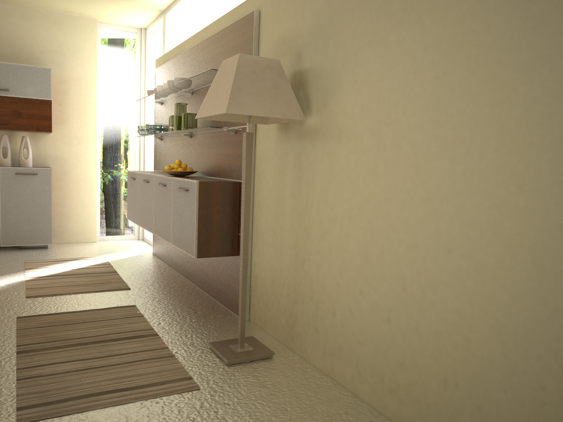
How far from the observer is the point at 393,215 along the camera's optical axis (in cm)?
226

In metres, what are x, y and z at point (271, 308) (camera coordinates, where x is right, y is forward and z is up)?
(-0.07, 3.35, -0.67)

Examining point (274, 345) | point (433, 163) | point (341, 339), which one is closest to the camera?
point (433, 163)

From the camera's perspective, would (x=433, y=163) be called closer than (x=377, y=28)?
Yes

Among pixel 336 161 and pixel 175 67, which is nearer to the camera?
pixel 336 161

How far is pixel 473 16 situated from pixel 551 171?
683 mm

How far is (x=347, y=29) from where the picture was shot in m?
2.55

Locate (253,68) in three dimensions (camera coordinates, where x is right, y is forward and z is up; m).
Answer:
(-0.16, 2.72, 0.80)

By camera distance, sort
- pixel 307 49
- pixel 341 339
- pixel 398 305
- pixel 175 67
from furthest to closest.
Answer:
1. pixel 175 67
2. pixel 307 49
3. pixel 341 339
4. pixel 398 305

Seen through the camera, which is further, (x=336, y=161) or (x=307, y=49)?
(x=307, y=49)

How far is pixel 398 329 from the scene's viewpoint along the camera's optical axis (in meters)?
2.24

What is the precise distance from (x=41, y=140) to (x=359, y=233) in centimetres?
528

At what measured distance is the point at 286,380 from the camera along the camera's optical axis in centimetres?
268

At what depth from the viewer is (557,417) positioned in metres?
1.58

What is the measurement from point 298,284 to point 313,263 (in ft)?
0.73

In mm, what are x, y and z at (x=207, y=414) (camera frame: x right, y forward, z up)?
(-346, 2285, -954)

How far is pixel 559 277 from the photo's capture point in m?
1.57

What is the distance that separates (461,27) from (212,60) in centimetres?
267

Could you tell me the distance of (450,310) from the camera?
1.97 metres

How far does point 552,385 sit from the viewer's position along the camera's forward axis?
160 cm

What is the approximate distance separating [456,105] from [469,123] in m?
0.11

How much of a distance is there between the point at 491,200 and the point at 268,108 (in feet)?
4.43

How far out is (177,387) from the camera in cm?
254
